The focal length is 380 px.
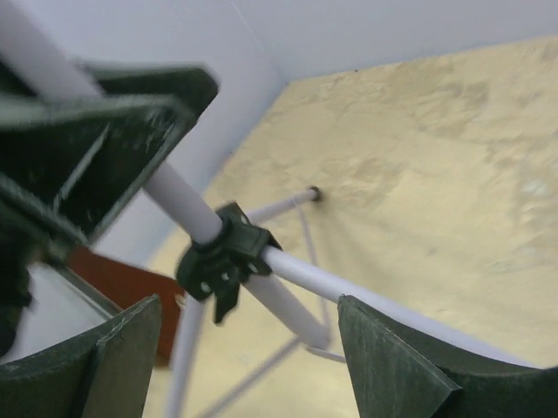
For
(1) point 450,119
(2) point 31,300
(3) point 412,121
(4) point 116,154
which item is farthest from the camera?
(3) point 412,121

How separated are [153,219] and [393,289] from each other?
1.581 ft

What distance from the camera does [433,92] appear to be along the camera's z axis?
539mm

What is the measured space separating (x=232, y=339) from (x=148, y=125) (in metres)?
0.366

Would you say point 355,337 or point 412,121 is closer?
point 355,337

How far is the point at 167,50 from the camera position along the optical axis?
26.87 inches

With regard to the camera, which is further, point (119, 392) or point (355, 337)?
point (355, 337)

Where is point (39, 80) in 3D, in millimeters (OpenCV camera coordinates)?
(-95, -51, 144)

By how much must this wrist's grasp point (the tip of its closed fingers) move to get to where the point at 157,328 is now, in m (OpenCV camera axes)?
(-0.033, 0.006, -0.011)

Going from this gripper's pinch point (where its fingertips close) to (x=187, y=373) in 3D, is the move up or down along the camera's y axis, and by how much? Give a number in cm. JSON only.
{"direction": "down", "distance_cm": 6.2}

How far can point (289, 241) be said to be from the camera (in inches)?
20.07

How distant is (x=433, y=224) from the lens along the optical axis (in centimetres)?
40.2

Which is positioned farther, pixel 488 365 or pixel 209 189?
pixel 209 189

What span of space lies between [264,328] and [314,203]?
0.609ft

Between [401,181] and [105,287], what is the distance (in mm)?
372

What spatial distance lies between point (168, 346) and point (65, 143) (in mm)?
375

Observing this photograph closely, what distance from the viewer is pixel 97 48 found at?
606 mm

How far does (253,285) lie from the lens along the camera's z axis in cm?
22.7

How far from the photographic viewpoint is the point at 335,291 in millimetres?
189

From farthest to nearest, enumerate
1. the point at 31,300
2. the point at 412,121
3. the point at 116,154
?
the point at 412,121, the point at 31,300, the point at 116,154

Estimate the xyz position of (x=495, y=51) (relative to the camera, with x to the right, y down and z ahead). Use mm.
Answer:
(288, -209, 521)

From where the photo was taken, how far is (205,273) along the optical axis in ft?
0.657

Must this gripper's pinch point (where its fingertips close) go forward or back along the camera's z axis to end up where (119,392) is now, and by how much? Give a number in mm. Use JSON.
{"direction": "back", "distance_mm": 51}

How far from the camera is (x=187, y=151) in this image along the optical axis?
73.5 centimetres

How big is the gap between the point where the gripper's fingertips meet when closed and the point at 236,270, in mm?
55

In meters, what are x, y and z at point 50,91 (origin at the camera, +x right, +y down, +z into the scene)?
(-0.092, -0.048, 0.146)
